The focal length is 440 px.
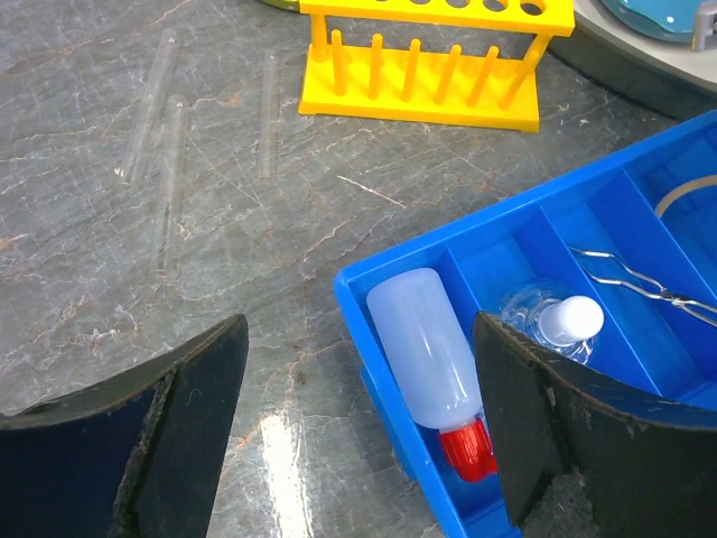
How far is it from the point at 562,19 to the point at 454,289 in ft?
0.80

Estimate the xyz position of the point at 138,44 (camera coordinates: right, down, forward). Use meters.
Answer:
(-0.233, -0.232, 0.445)

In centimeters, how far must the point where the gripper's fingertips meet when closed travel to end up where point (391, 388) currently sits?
13.2

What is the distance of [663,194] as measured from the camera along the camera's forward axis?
1.333 feet

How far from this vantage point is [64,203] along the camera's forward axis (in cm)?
38.7

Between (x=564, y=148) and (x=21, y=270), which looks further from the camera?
(x=564, y=148)

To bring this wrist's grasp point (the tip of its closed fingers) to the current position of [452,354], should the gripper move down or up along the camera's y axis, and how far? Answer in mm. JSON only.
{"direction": "down", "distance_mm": 39}

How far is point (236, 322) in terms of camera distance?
0.453 feet

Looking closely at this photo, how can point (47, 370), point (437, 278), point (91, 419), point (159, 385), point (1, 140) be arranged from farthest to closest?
point (1, 140) > point (47, 370) > point (437, 278) > point (159, 385) > point (91, 419)

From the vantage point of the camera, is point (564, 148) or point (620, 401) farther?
point (564, 148)

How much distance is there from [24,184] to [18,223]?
0.04 metres

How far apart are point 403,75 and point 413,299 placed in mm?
242

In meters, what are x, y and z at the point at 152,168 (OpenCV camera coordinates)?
(-0.195, -0.094, 0.401)

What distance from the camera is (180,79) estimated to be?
43.4 cm

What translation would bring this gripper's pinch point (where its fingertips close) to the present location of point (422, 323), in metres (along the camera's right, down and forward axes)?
(0.042, 0.018, 0.158)

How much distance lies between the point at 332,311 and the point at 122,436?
295 mm

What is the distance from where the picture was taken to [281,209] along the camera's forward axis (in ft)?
1.29

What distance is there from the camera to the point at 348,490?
325 millimetres

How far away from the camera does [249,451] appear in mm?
331

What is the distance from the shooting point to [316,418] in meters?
0.34

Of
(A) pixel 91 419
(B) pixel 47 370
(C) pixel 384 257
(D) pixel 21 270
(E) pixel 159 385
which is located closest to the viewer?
(A) pixel 91 419

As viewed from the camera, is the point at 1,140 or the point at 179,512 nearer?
the point at 179,512

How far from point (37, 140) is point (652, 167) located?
1.843 ft

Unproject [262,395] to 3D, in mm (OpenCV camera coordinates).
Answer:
(-80, 98, 344)

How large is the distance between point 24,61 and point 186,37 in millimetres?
159

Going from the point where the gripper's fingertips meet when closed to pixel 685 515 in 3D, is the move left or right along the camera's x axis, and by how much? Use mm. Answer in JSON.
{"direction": "right", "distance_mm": 43}

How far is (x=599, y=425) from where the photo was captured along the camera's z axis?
0.229 feet
